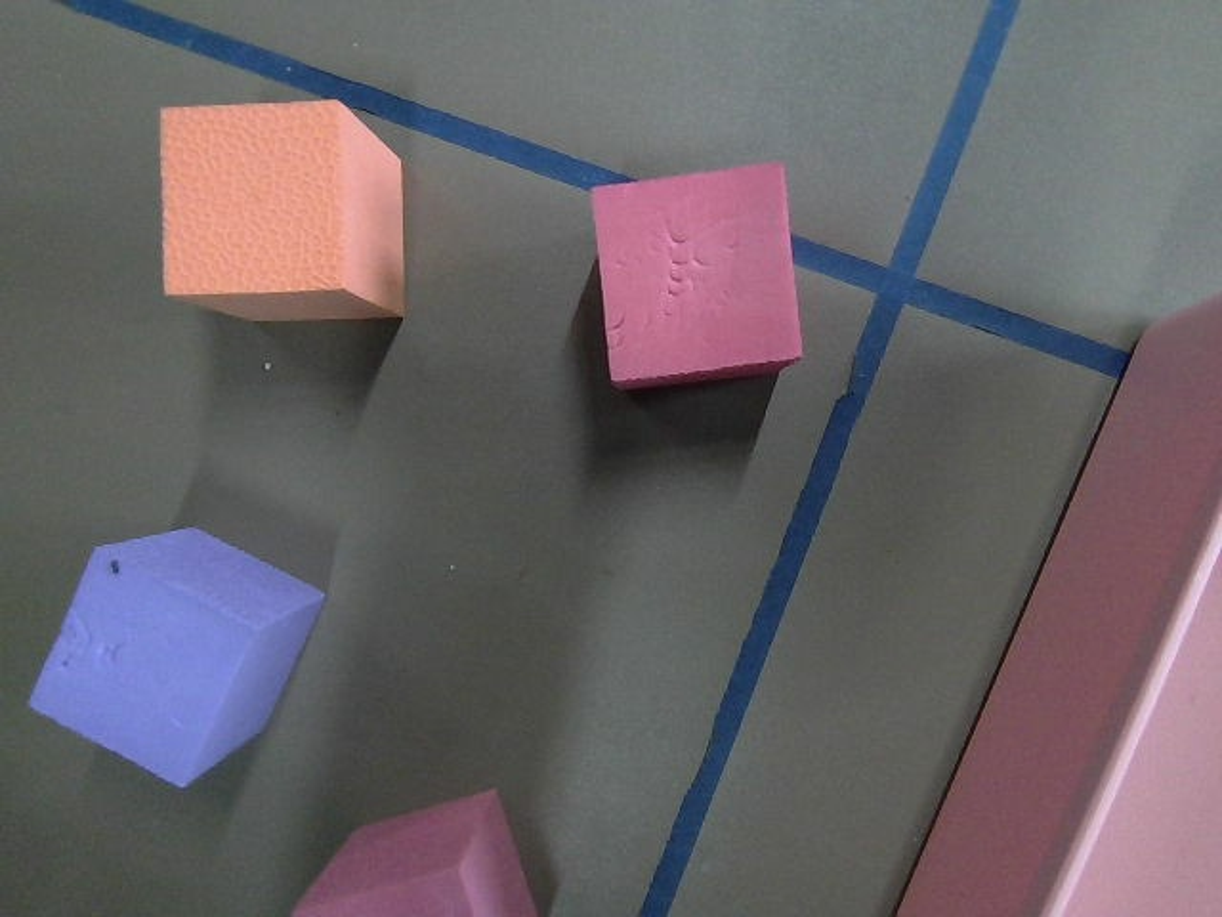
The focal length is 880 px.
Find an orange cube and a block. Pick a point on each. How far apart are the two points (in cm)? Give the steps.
Orange cube: at (281, 195), depth ≈ 28.0 cm
Block: at (176, 650), depth ≈ 28.7 cm
Difference across the image ≈ 15.1 cm
Depth difference = 28.7 - 28.0 = 0.7 cm
Distance = sqrt(difference across the image^2 + depth difference^2) = sqrt(15.1^2 + 0.7^2) = 15.1 cm
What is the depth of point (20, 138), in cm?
34.8
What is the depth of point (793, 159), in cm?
32.6
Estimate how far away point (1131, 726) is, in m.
0.23
